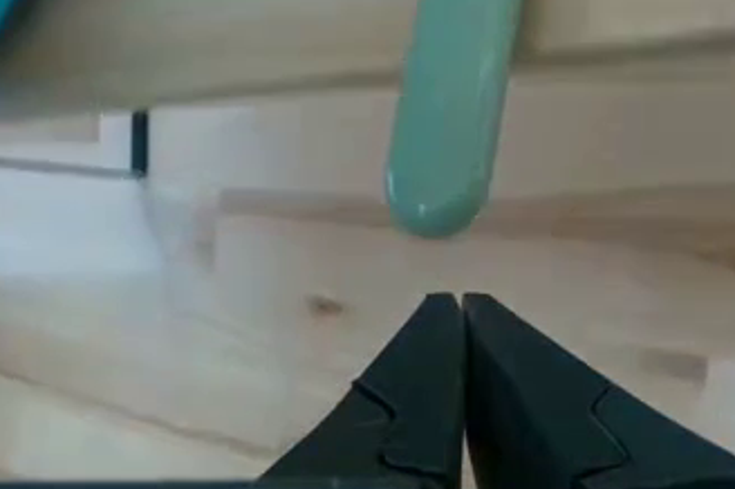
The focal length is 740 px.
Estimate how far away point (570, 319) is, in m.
0.255
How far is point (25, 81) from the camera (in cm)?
18.0
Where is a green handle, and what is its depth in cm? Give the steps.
Pixel: (471, 34)
Opposite edges: (417, 10), (518, 29)
Apparent size = sqrt((518 - 417)^2 + (29 - 10)^2) = 103 px
Physical size ≈ 1.5 cm
Depth = focal length * physical size / apparent size = 740 * 1.5 / 103 = 10.8 cm
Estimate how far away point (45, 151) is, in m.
0.428
